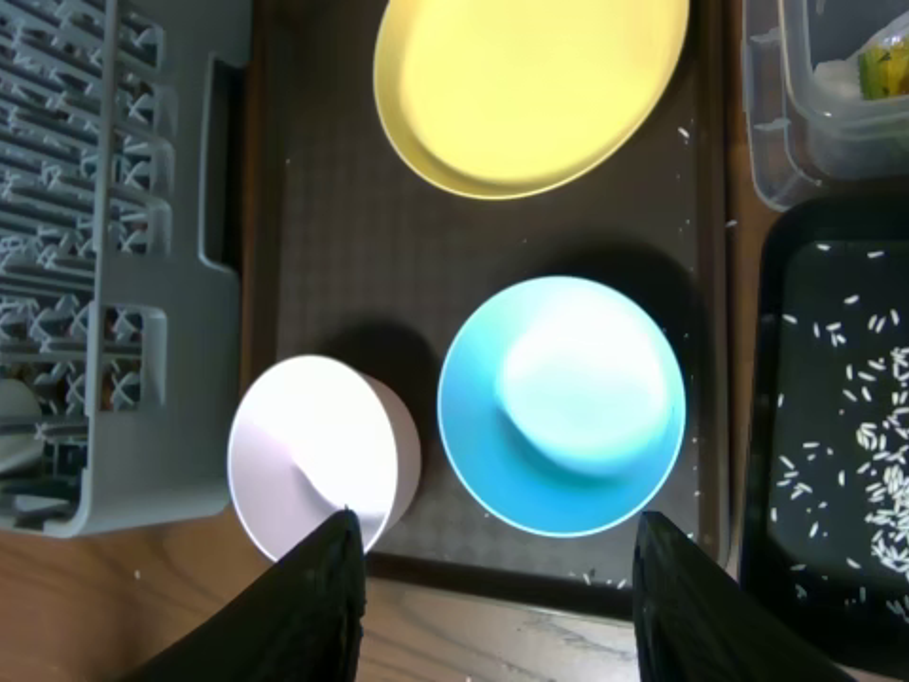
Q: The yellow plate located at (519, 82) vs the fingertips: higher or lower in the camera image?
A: higher
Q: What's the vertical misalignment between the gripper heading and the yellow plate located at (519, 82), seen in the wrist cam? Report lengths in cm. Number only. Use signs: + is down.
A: -5.9
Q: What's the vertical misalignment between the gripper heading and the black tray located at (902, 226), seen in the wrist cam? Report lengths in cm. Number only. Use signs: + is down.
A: -0.4
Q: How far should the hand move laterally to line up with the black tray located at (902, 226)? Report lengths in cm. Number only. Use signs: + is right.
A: 18.2
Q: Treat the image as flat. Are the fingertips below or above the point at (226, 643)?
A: above
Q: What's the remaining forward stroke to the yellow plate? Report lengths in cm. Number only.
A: 31.1
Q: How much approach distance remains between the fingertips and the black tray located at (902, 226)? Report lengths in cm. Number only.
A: 19.7
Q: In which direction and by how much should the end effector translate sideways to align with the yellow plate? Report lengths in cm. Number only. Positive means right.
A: 1.5
